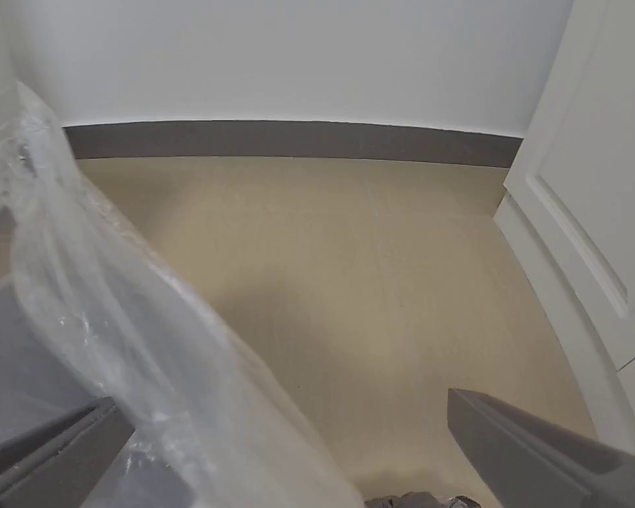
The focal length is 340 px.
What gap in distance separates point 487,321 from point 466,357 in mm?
81

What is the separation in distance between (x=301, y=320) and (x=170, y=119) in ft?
1.749

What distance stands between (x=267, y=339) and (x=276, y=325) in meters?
0.025

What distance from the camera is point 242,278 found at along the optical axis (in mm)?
524

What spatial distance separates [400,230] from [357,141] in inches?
10.00

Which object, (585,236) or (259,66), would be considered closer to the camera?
(585,236)

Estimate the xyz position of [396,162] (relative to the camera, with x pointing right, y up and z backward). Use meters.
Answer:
(0.194, 0.220, -0.798)

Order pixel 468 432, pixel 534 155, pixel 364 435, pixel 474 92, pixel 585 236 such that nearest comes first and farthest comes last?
1. pixel 468 432
2. pixel 364 435
3. pixel 585 236
4. pixel 534 155
5. pixel 474 92

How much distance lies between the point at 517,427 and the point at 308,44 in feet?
2.264

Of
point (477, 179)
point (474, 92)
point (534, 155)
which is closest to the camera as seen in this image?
point (534, 155)

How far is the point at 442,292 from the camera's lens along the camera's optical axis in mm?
543

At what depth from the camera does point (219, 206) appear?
24.99 inches

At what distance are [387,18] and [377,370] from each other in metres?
0.618

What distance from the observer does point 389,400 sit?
413 millimetres

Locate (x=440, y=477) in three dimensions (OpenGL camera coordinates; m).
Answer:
(0.147, -0.261, -0.349)

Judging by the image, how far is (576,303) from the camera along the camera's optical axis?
0.446 meters

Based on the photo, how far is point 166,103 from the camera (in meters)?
0.649

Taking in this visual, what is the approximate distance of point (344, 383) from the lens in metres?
0.423

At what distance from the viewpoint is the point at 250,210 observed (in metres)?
0.634

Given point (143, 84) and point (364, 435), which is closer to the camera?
point (364, 435)

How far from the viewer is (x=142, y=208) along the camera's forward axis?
611 millimetres

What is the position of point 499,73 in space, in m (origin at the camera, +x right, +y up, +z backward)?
(0.414, 0.391, -0.648)

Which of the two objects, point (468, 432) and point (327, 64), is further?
point (327, 64)
